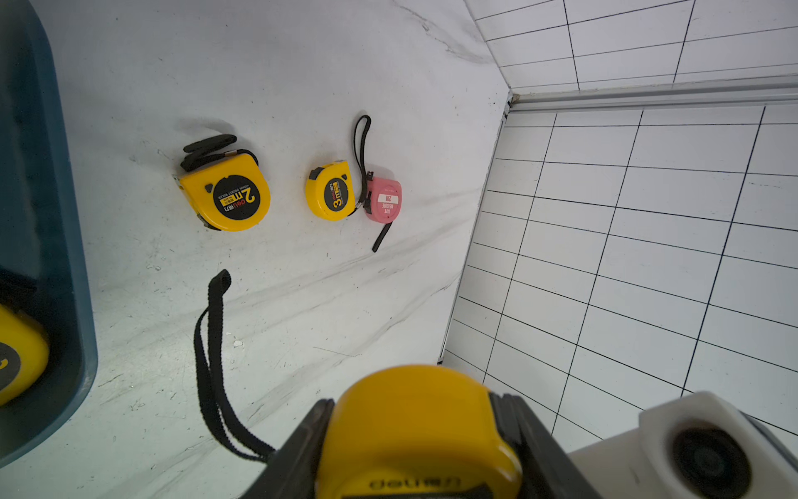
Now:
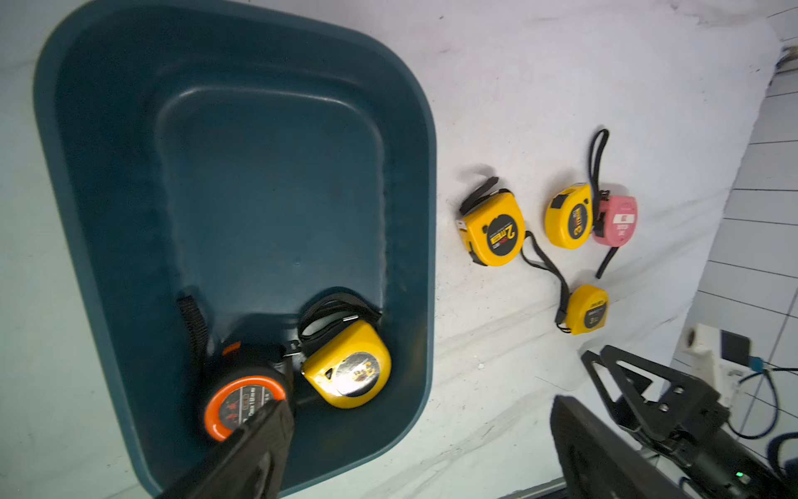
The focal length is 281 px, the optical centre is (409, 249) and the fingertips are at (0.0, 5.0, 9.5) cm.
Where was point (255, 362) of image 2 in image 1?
out of view
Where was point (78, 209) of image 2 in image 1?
out of view
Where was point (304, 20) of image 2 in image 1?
out of view
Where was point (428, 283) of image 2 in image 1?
[69, 248]
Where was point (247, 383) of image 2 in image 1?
out of view
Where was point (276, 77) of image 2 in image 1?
out of view
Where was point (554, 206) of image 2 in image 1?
[311, 177]
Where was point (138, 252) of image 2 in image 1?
out of view
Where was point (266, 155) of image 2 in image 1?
out of view
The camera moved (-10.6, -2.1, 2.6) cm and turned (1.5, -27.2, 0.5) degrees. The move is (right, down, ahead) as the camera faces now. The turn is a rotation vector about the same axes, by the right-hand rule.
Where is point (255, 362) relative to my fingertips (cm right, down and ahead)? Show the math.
Same point in image 1: out of view, so can't triangulate
Depth ≈ 18.1 cm
Right of the camera ≈ -10.0 cm
Down from the camera ≈ 6.8 cm
Offset = (right, down, depth) - fingertips = (-10.0, 6.8, 18.1) - (0.0, 5.0, 9.5) = (-10.0, 1.8, 8.6) cm
Between the fingers? no
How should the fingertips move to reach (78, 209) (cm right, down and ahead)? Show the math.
Same point in image 1: out of view, so can't triangulate
Depth ≈ 10.8 cm
Right of the camera = (x - centre x) · depth / focal length = (78 - 409) · 10.8 / 281 = -12.7 cm
Down from the camera = (y - centre y) · depth / focal length = (209 - 249) · 10.8 / 281 = -1.5 cm
Offset = (right, down, depth) - fingertips = (-12.7, -1.5, 10.8) - (0.0, 5.0, 9.5) = (-12.7, -6.5, 1.3) cm
Between the fingers? no
